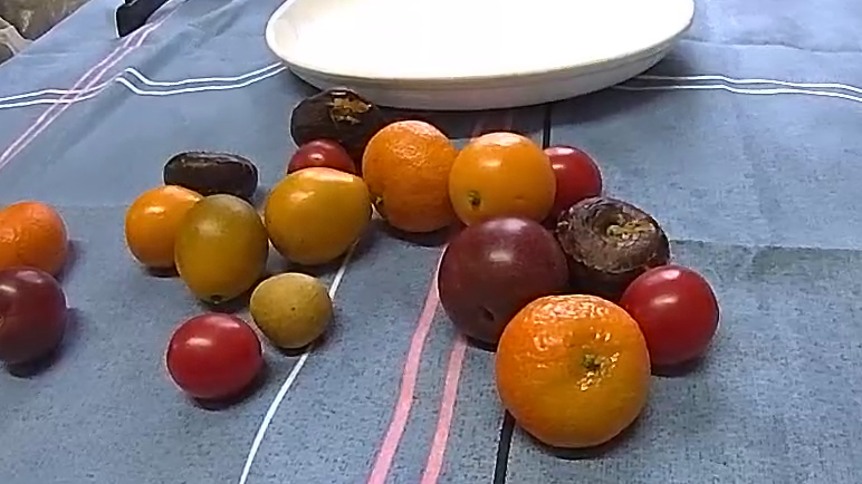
**Which side of the frame should the arm head for if it wants to avoid the tangerine at (573, 364): left or right?
a: left b: right**
a

**If only the right half of the picture were kept, would the tangerine at (573, 364) be cropped out?
a: no b: yes**
a

